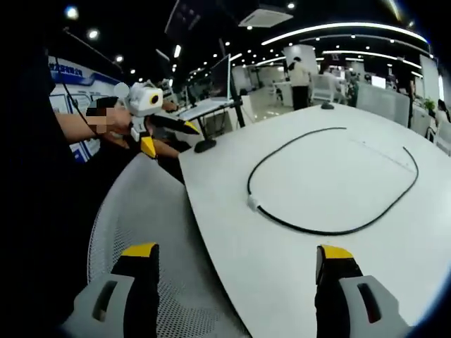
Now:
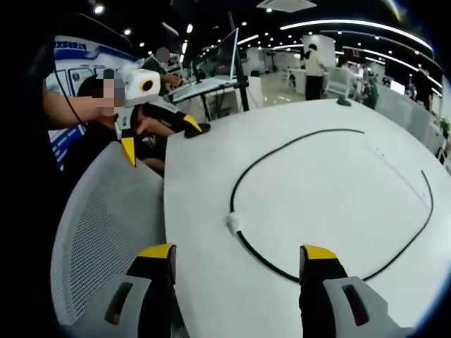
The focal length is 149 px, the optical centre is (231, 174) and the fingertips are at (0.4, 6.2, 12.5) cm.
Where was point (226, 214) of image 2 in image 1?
[246, 197]
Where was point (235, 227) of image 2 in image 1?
[255, 204]
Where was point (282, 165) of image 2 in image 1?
[282, 161]
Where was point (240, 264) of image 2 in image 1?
[265, 229]
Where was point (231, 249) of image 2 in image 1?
[254, 220]
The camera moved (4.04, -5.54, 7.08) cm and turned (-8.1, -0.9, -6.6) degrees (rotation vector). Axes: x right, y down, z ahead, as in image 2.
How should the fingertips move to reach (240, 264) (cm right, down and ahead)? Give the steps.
In image 1: (265, 229)
Lens distortion: too large to triangulate
Depth by eye: about 18.1 cm
Right of the camera: about 1.2 cm
Down from the camera: about 12.5 cm
Offset = (right, down, depth) - fingertips = (1.2, 12.5, 18.1) - (0.4, 6.2, 12.5) = (0.8, 6.3, 5.6) cm
Between the fingers? no
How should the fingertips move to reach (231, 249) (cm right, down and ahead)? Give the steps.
In image 1: (254, 220)
Lens distortion: too large to triangulate
Depth by eye: about 20.0 cm
Right of the camera: about -0.1 cm
Down from the camera: about 11.0 cm
Offset = (right, down, depth) - fingertips = (-0.1, 11.0, 20.0) - (0.4, 6.2, 12.5) = (-0.5, 4.8, 7.5) cm
Between the fingers? no
